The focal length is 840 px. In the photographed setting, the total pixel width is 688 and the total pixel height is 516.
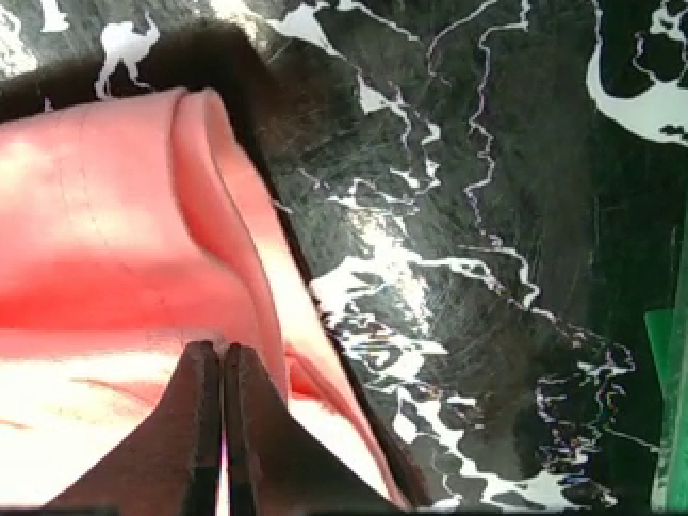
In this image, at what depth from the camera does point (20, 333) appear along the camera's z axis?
0.177 metres

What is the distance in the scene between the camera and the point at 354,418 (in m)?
0.239

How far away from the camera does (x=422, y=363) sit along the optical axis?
8.84 inches

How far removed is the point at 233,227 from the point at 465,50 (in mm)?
54

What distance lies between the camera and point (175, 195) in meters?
0.155

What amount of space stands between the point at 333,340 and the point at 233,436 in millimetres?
119

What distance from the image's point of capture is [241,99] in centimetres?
16.2

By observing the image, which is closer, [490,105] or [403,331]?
[490,105]

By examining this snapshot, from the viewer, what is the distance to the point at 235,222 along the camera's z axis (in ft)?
0.529

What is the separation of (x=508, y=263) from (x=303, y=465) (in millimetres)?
111

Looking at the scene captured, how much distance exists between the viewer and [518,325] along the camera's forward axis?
0.686ft

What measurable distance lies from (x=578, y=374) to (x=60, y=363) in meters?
0.130

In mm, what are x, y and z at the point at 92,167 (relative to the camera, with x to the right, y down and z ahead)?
(-48, -17, 156)

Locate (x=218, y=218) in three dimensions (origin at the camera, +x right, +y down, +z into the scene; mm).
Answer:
(-25, -8, 160)

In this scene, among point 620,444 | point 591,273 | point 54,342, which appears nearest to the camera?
point 54,342

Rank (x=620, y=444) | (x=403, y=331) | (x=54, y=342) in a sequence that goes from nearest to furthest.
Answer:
(x=54, y=342)
(x=403, y=331)
(x=620, y=444)

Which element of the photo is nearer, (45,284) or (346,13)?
(346,13)

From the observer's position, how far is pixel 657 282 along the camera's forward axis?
0.194 metres

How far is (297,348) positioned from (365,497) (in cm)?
13.2

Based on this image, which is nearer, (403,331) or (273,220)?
(273,220)

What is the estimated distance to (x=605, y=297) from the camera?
0.199 m

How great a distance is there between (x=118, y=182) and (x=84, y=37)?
0.092 ft

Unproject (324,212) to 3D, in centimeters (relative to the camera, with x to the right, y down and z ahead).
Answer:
(-0.5, -1.0, 18.4)
